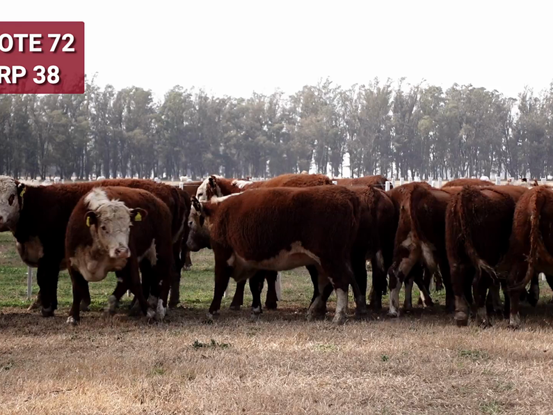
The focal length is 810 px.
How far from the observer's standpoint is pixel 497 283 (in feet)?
34.1

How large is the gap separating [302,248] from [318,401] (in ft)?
14.0

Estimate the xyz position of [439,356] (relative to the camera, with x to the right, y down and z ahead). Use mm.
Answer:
(1543, 1403, 7563)

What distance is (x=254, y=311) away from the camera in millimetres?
10975

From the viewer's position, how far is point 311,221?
10.2 meters

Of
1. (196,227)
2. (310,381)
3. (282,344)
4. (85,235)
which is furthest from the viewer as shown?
(196,227)

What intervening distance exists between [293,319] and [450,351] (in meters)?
3.17

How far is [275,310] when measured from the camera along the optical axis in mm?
11589

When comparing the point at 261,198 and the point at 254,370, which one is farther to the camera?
the point at 261,198

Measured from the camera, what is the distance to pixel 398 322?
995 cm

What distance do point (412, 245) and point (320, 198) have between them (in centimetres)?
138

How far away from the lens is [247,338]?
886 centimetres

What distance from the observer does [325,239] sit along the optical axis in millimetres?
10163

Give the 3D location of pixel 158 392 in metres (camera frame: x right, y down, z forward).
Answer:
(-0.93, 1.46, 6.41)

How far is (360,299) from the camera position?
35.0ft

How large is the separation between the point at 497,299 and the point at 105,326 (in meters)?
5.17

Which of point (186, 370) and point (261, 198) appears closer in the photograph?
point (186, 370)

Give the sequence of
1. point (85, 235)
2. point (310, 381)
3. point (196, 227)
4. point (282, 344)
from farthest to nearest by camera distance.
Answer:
point (196, 227), point (85, 235), point (282, 344), point (310, 381)

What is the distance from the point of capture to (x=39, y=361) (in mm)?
7737

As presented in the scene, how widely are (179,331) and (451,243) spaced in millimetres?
3442

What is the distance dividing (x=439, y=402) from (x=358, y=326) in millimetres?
3627

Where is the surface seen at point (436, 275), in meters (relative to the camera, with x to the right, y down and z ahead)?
(2.51, 1.06, 12.55)

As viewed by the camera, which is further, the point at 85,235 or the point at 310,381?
the point at 85,235
